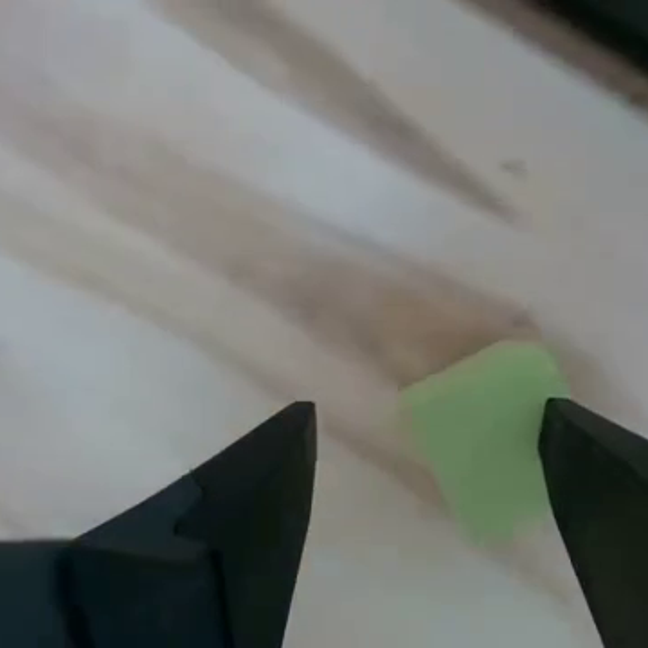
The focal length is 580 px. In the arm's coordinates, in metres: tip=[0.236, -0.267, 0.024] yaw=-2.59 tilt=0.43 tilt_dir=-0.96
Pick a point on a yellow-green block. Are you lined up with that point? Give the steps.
Yellow-green block: pixel (474, 405)
Where the gripper would land: (428, 418)
Error right in the image ≈ 0.010 m
Error up in the image ≈ 0.003 m
Image right, in the arm's axes = (cos(yaw), sin(yaw)) = (cos(-2.59), sin(-2.59)) = (-0.852, -0.524)
Image up, in the arm's axes = (-sin(yaw), cos(yaw)) = (0.524, -0.852)
Move = error right * image right + error up * image up = 0.010 * (-0.852, -0.524) + 0.003 * (0.524, -0.852) = (-0.007, -0.008) m
New position = tip + move = (0.236, -0.267) + (-0.007, -0.008) = (0.229, -0.275) m
Length of the move = sqrt((-0.007)^2 + (-0.008)^2) = 0.011 m
Lined up (within 0.02 m)? 0.011 < 0.02, so yes
